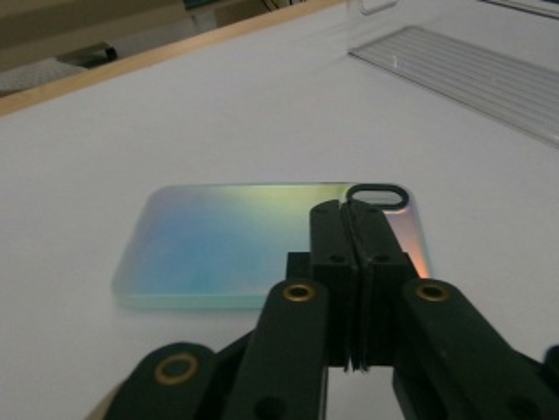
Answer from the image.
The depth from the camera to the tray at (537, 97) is 265 mm.
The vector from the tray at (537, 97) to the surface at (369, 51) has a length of 145 mm.
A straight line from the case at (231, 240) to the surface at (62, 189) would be 128 mm long.
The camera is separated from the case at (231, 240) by 203 mm.
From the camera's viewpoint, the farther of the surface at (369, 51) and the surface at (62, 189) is the surface at (369, 51).
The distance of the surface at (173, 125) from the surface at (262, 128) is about 70 mm.
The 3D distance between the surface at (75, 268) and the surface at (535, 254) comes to 231 mm.
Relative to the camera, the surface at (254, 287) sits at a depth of 180 mm.
